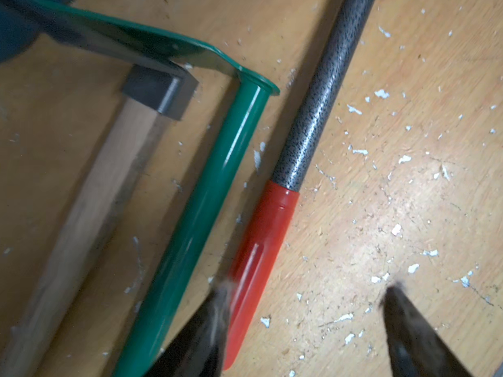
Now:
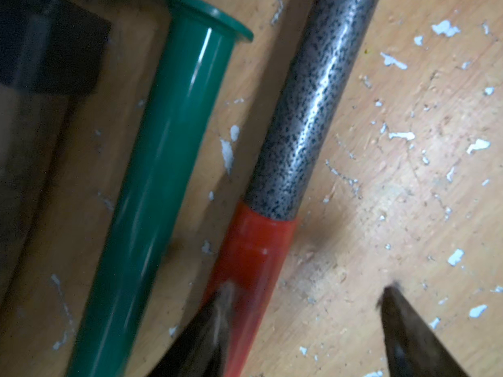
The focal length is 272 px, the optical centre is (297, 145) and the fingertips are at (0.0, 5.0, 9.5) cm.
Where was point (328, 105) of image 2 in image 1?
[318, 128]
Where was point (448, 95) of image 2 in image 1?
[385, 129]
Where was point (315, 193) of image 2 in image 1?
[309, 185]
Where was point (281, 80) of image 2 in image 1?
[294, 114]
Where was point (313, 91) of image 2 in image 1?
[311, 119]
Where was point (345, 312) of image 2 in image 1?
[327, 267]
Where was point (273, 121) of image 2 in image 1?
[289, 135]
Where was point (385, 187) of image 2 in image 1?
[351, 182]
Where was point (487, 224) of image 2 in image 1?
[414, 208]
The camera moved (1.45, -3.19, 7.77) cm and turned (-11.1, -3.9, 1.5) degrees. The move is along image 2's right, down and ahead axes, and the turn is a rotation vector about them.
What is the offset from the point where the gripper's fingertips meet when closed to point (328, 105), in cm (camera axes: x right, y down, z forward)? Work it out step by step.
In image 1: (318, 128)
Lens distortion: small
Corrected for the turn = (318, 128) rotated by (11.1, 3.9, -1.5) degrees = (337, 73)
Parallax in y = 73 - 105 = -32 px
Pixels from centre = 73 - 145 = -72 px
Depth = (focal length × move down - pixels from centre × move ahead) / parallax = (272 × (-3.19) - (-72) × 7.77) / (-32) = (-867.68 - (-559.44)) / (-32) = -308.24 / (-32) = 9.6 cm
Right of the camera = (x - centre x) × depth / focal length = (328 - 297) × 9.6 / 272 = 1.1 cm
Down from the camera = (y - centre y) × depth / focal length = (105 - 145) × 9.6 / 272 = -1.4 cm
From the fingertips = (right, down, depth) - fingertips = (1.1, -1.4, 9.6) - (0.0, 5.0, 9.5) = (1.1, -6.4, 0.1) cm
Would closing now pinch that exact spot? no
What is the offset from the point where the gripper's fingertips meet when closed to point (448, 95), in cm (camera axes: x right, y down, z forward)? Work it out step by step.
In image 1: (385, 129)
Lens distortion: small
Corrected for the turn = (385, 129) rotated by (11.1, 3.9, -1.5) degrees = (408, 71)
Parallax in x = 408 - 448 = -40 px
Pixels from centre = 408 - 297 = 111 px
Depth = (focal length × move right - pixels from centre × move ahead) / parallax = (272 × 1.45 - 111 × 7.77) / (-40) = (394.4 - 862.47) / (-40) = -468.07 / (-40) = 11.7 cm
Right of the camera ≈ 6.5 cm
Down from the camera ≈ -2.0 cm
From the fingertips = (right, down, depth) - fingertips = (6.5, -2.0, 11.7) - (0.0, 5.0, 9.5) = (6.5, -7.0, 2.2) cm
Would closing now pinch that exact spot? no
